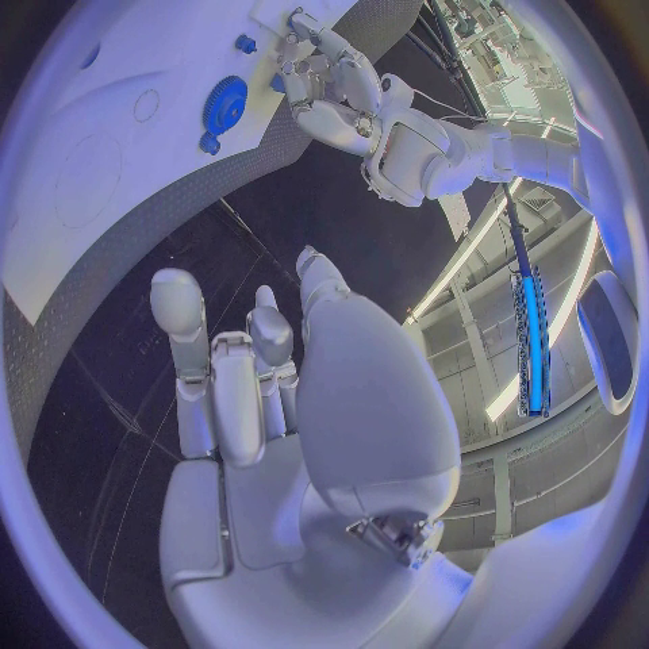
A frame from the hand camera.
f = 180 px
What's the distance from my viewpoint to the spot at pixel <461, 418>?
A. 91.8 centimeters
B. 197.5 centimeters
B
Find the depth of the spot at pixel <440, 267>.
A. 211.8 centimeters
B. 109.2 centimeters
B
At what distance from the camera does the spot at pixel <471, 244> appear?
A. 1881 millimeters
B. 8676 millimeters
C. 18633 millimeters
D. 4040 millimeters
A
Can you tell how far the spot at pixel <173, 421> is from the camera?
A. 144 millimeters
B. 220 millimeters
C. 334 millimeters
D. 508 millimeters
D
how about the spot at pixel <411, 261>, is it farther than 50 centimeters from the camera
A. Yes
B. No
A
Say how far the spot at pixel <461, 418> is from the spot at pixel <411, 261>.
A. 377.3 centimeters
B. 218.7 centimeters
B
